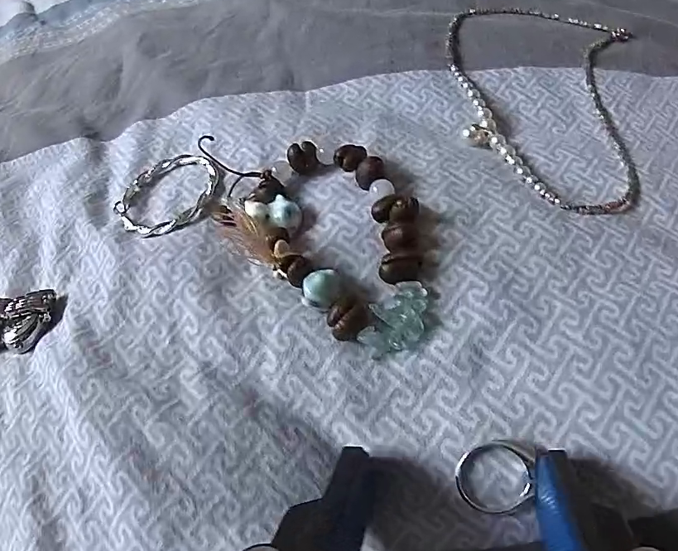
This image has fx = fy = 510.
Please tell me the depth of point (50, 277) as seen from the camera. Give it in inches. 6.6 in
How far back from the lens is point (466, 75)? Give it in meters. 0.201 m
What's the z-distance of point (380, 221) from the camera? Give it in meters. 0.150 m
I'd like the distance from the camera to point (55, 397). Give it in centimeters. 13.6 cm
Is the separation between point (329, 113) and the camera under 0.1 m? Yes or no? no
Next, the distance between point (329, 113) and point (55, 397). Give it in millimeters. 140 mm
